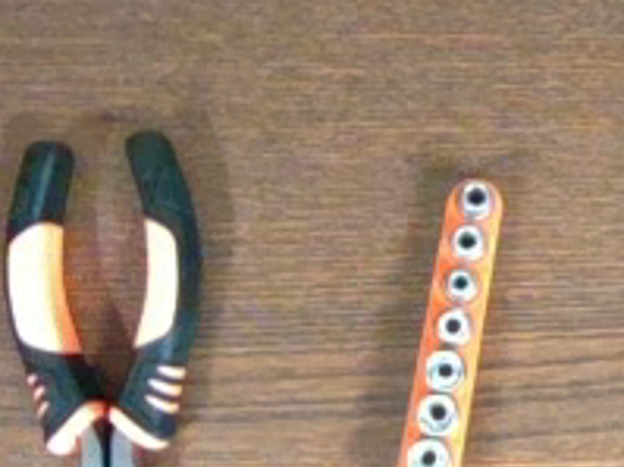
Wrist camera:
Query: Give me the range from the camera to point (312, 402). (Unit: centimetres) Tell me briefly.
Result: Point (312, 402) sits about 31.5 cm away.
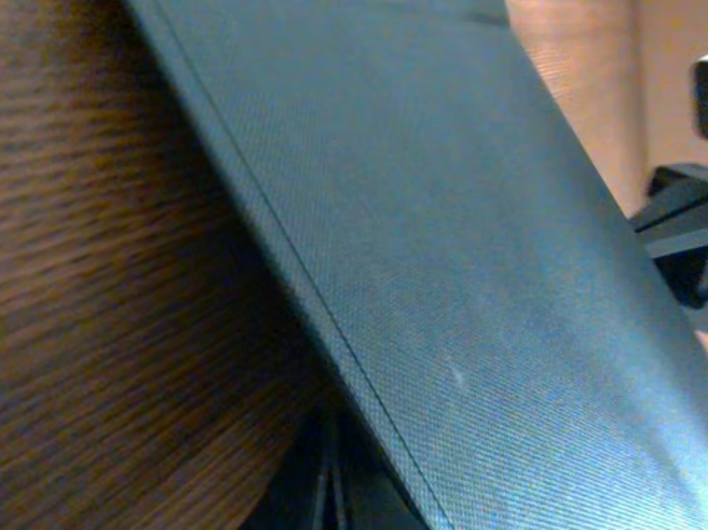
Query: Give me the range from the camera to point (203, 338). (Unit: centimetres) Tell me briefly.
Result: Point (203, 338) sits about 10.2 cm away.
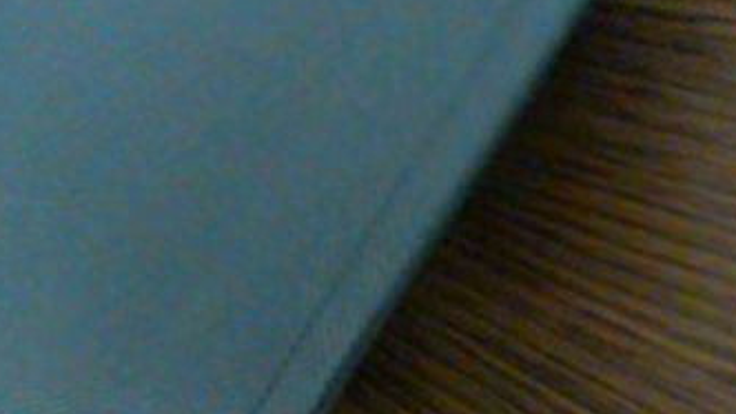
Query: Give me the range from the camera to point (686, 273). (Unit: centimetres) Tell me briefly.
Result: Point (686, 273) sits about 9.6 cm away.
